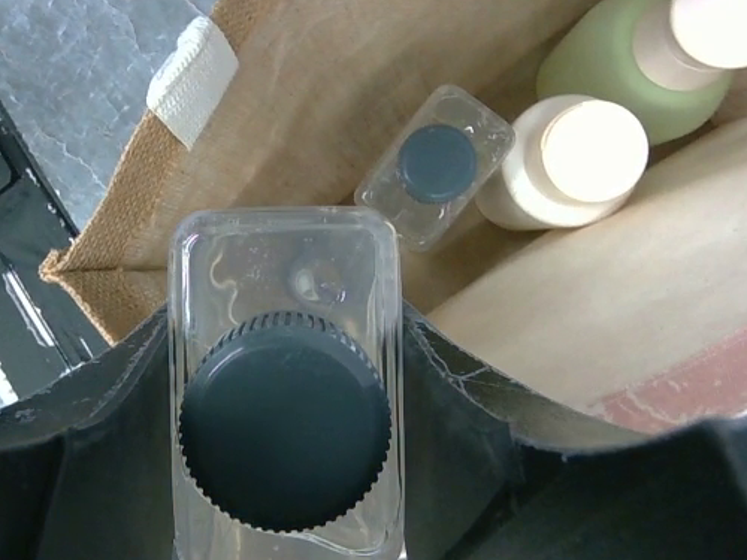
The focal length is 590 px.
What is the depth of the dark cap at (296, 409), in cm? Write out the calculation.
Actual size ≈ 3.8 cm
Edges: (222, 509), (351, 338)
Apparent size = √((351 - 222)² + (509 - 338)²) = 214 px
Depth = focal length · actual size / apparent size = 590 · 3.8 / 214 = 10.5 cm
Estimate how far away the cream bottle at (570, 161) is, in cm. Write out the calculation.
Actual size ≈ 7.1 cm
Edges: (536, 229), (603, 100)
Apparent size = √((603 - 536)² + (229 - 100)²) = 145 px
Depth = focal length · actual size / apparent size = 590 · 7.1 / 145 = 28.9 cm
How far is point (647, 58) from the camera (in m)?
0.266
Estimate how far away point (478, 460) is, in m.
0.069
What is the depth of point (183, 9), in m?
0.458
